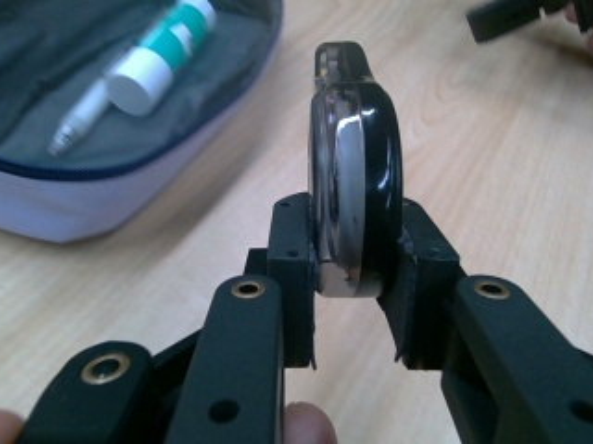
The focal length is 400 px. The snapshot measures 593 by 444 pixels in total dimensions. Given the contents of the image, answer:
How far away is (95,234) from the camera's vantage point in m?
0.180

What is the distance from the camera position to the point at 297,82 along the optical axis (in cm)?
26.3

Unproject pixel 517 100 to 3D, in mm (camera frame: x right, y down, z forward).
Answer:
(155, -85, 277)

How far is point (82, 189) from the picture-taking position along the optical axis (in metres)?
0.149

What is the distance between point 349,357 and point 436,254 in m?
0.094

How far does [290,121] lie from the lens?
0.239m

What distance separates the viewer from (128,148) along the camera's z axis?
0.658 feet

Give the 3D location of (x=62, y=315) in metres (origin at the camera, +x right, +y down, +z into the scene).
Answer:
(-0.091, 0.036, 0.157)

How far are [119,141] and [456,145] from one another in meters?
0.191

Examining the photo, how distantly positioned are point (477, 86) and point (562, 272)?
0.152m

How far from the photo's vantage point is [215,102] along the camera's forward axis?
200mm

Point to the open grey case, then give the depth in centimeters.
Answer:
[32,198], 15.2 centimeters

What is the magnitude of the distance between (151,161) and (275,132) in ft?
0.293

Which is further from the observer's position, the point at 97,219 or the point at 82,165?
the point at 82,165

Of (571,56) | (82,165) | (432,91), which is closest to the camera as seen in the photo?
(82,165)

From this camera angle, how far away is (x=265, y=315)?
67 mm

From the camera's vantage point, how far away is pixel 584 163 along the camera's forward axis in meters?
0.245

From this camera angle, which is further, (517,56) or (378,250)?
(517,56)
